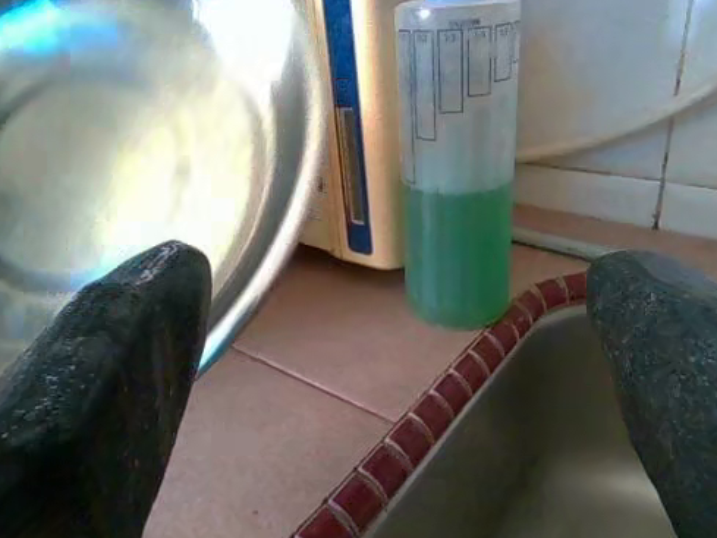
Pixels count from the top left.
Operator: If I'm looking through this camera, how far away is the surface at (156, 151)? Reply in plain English.
Robot: The distance from the camera to the surface at (156, 151) comes out to 16.6 centimeters.
Operator: Give the depth of the surface at (383, 135) relative to the camera. Reply in plain English.
Robot: The distance from the camera to the surface at (383, 135) comes out to 30.2 centimeters.
Operator: Guess how far the surface at (629, 273) is from the lens. Reply in plain English.
Robot: From the lens, the surface at (629, 273) is about 8.8 centimeters away.
Operator: How do the surface at (112, 358) and the surface at (713, 227) compare, which is closer to the camera? Reply in plain English.
Robot: Between the surface at (112, 358) and the surface at (713, 227), the lens is nearest to the surface at (112, 358).
Operator: camera to the surface at (692, 459) distance pls
Reply in plain English.
Robot: Along the camera's viewing axis, the surface at (692, 459) is 7.1 centimeters out.
Operator: what is distance of the surface at (292, 447) to the camera
Reply in plain English.
Robot: The estimated depth of the surface at (292, 447) from the camera is 25.4 centimeters.
Operator: Length of the straight line joining the surface at (692, 459) and the surface at (112, 358)? Reply in plain English.
Robot: The distance from the surface at (692, 459) to the surface at (112, 358) is 6.9 centimeters.
